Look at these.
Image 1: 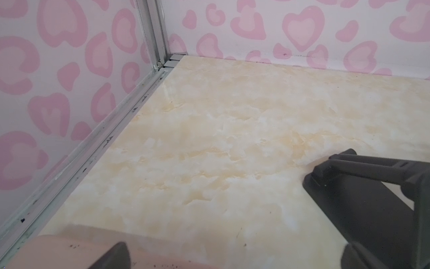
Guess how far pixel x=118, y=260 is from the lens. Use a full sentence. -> The distance between the lens and pixel x=118, y=260 is 9.0 cm.
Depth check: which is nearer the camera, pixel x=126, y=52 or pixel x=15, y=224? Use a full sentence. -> Out of pixel x=126, y=52 and pixel x=15, y=224, closest to the camera is pixel x=15, y=224.
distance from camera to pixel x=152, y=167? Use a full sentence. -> The camera sees pixel x=152, y=167 at a depth of 26.8 cm.
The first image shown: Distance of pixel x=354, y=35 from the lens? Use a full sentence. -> Relative to the camera, pixel x=354, y=35 sits at a depth of 37.5 cm.
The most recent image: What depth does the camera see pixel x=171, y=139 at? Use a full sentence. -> The camera sees pixel x=171, y=139 at a depth of 29.6 cm.
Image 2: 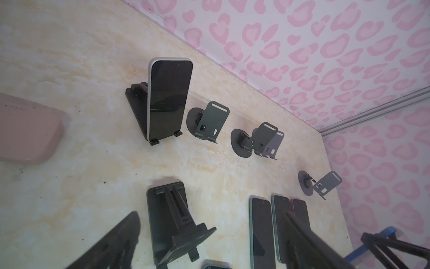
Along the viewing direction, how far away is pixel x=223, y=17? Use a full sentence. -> The depth at pixel x=223, y=17 is 43.9 cm.
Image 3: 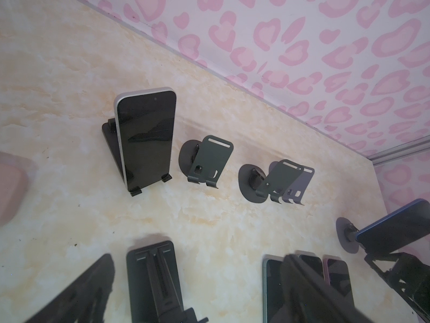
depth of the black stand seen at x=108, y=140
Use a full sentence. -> Seen from the camera, the black stand seen at x=108, y=140 lies at a depth of 28.5 cm.
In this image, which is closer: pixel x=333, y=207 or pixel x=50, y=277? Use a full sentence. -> Of the two, pixel x=333, y=207 and pixel x=50, y=277, the one nearest the camera is pixel x=50, y=277.
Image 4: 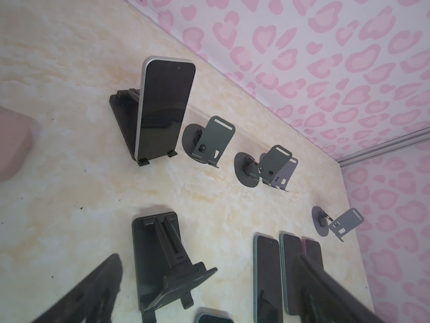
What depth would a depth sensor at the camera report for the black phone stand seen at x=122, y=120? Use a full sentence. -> As far as I can tell, the black phone stand seen at x=122, y=120 is 29.4 cm from the camera.
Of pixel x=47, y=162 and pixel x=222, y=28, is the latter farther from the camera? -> yes
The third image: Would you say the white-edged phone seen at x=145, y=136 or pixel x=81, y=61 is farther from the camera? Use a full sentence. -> Out of the white-edged phone seen at x=145, y=136 and pixel x=81, y=61, the one further from the camera is pixel x=81, y=61.
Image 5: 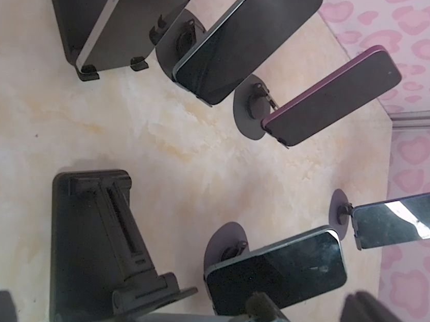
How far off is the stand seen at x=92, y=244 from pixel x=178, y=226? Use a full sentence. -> distance from pixel x=178, y=226 to the stand seen at x=92, y=244 is roughly 10.8 cm
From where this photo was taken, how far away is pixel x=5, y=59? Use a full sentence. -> Along the camera's viewing axis, pixel x=5, y=59 is 23.8 cm out.
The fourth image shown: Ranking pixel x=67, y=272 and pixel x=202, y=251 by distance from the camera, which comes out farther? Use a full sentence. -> Comparing pixel x=202, y=251 and pixel x=67, y=272, the more distant object is pixel x=202, y=251.
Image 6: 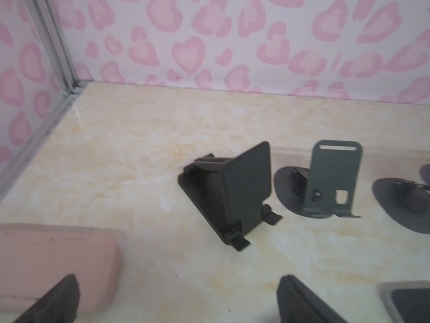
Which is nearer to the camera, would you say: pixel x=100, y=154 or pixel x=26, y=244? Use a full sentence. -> Of pixel x=100, y=154 and pixel x=26, y=244, the one in front from the camera's view is pixel x=26, y=244.
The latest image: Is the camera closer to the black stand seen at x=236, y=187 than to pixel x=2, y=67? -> yes
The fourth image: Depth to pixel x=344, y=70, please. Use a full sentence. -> The image puts pixel x=344, y=70 at a depth of 52.2 cm.
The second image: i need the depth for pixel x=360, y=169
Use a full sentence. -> The depth of pixel x=360, y=169 is 65.6 cm.
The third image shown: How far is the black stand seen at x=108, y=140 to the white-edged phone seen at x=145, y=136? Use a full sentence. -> The segment joining the black stand seen at x=108, y=140 and the white-edged phone seen at x=145, y=136 has a length of 11.5 cm.
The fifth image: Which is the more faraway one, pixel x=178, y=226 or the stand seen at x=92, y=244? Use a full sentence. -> Of pixel x=178, y=226 and the stand seen at x=92, y=244, the camera is farther from pixel x=178, y=226.
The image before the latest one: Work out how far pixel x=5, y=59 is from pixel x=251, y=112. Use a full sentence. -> In the real scene, pixel x=5, y=59 and pixel x=251, y=112 are separated by 30.5 cm, point to point.
